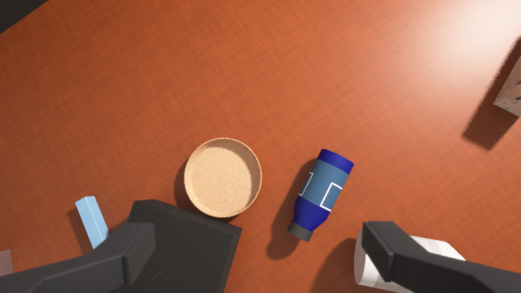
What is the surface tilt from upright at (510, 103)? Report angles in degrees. 0
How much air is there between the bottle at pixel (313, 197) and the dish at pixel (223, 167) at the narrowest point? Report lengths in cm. 4.7
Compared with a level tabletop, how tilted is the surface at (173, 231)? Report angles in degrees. 0
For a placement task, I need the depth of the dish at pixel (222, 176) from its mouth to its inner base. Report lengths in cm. 1.4
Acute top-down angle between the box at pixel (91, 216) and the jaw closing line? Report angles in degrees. 63
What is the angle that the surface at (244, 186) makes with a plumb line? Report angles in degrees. 90
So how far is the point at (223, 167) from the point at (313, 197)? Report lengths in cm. 13.0
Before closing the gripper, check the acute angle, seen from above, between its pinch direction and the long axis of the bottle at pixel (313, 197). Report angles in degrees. 62
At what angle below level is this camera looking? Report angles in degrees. 80
